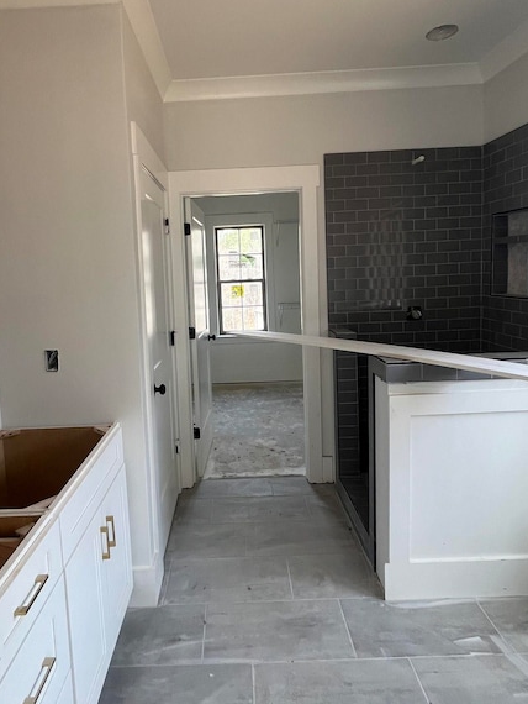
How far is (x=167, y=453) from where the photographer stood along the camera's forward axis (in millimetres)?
2761

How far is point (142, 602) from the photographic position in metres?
2.20

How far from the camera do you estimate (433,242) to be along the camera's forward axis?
317 centimetres

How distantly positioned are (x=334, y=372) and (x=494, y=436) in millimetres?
1213

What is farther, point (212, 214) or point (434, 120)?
point (212, 214)

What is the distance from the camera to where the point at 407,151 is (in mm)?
3049

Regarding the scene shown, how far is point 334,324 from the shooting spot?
319 cm

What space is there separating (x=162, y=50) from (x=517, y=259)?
2.46 metres

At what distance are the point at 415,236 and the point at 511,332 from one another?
85 cm

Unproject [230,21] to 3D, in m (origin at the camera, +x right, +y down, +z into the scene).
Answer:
(-0.17, -1.66, 2.10)

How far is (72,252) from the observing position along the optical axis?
1.85 metres

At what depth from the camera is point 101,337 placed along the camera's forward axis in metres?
1.93

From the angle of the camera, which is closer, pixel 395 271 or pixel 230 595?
pixel 230 595

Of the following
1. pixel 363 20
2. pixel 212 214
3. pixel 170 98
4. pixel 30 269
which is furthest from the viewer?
pixel 212 214

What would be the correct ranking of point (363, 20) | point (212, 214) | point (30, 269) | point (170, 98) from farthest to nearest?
1. point (212, 214)
2. point (170, 98)
3. point (363, 20)
4. point (30, 269)

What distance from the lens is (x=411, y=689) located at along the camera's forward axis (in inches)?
72.1

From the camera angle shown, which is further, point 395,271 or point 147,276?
point 395,271

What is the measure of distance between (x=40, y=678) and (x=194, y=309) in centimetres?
233

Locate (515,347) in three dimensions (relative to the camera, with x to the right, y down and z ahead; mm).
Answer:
(1513, -52, 2933)

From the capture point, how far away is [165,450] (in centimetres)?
271

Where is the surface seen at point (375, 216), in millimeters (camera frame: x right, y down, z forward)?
(755, -944, 3110)

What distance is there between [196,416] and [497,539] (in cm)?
193

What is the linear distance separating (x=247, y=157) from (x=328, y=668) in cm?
273
